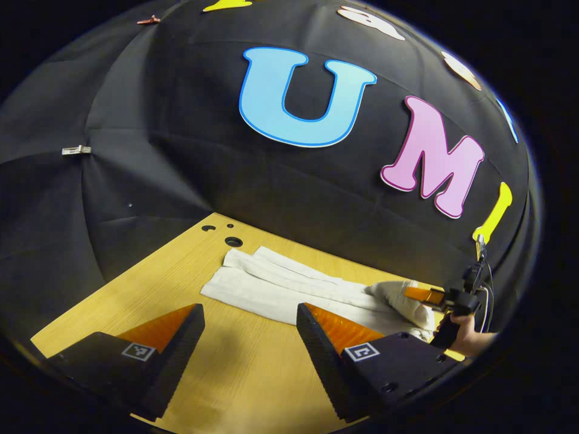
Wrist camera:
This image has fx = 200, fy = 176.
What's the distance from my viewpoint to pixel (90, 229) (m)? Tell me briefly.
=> Pixel (90, 229) appears at a camera distance of 0.388 metres.
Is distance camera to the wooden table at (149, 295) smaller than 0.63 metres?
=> yep
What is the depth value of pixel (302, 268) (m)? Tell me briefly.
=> The distance from the camera to pixel (302, 268) is 0.529 metres.
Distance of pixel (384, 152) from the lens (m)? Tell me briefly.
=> The distance between the lens and pixel (384, 152) is 0.429 metres.
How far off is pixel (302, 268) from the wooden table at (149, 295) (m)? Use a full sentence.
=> distance from the wooden table at (149, 295) to pixel (302, 268) is roughly 0.396 metres
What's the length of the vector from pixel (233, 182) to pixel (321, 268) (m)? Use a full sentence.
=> Measured point to point, pixel (233, 182) and pixel (321, 268) are 0.397 metres apart.
